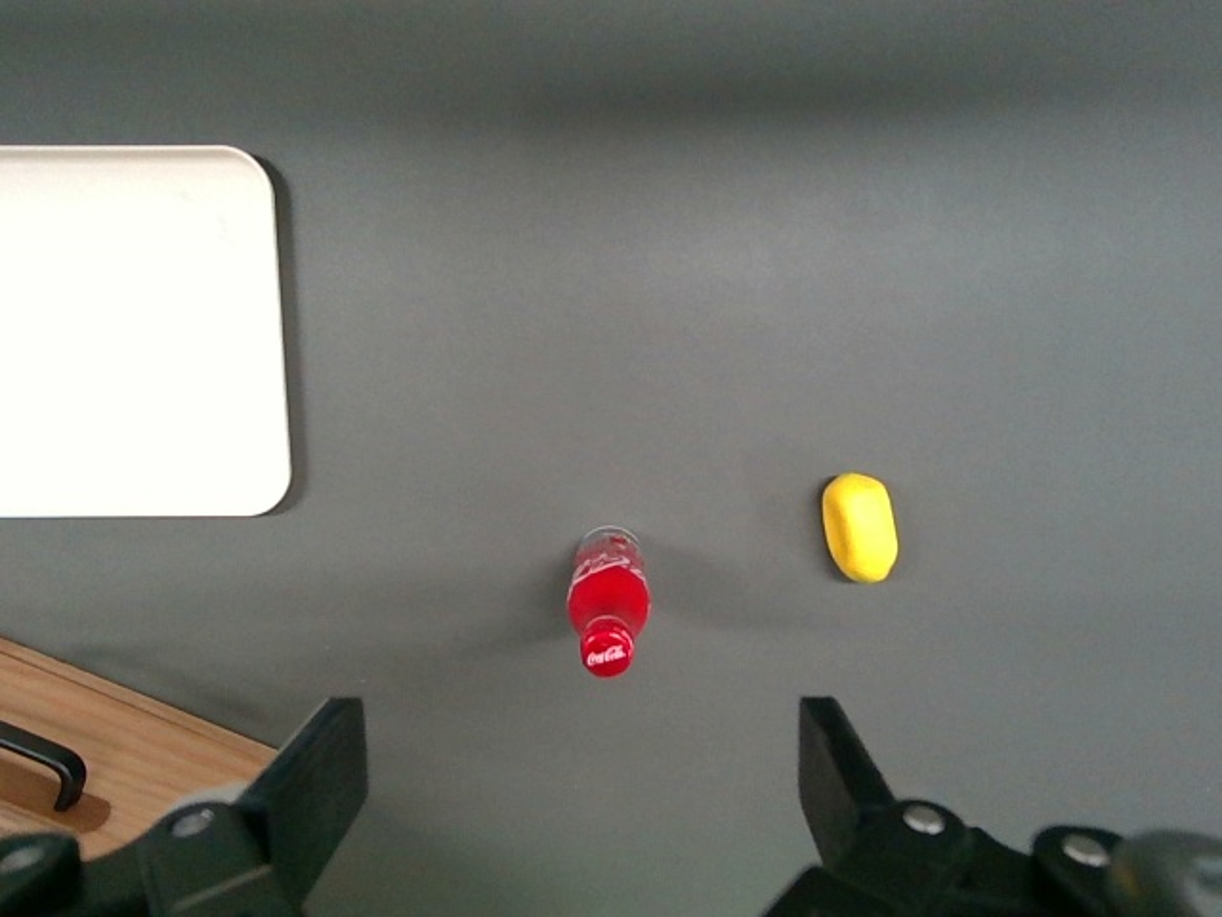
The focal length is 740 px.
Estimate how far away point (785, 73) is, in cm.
52.5
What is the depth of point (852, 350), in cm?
55.1
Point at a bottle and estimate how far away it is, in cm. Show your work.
Location: (608, 593)
Edge pixels: (567, 610), (648, 593)
Apparent size = sqrt((648 - 567)^2 + (610 - 593)^2) = 83 px
Real size ≈ 5.1 cm
Distance = focal length * real size / apparent size = 740 * 5.1 / 83 = 45.5 cm
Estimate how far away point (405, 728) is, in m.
0.58
